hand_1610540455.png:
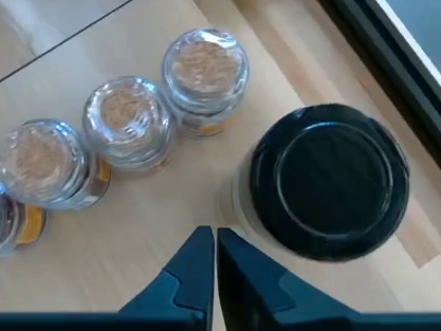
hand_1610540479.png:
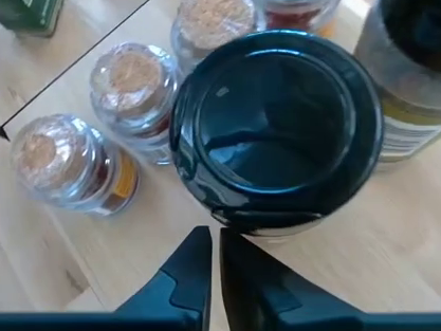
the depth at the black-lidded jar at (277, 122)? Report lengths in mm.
Approx. 71 millimetres
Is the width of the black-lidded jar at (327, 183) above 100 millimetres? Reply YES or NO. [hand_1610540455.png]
NO
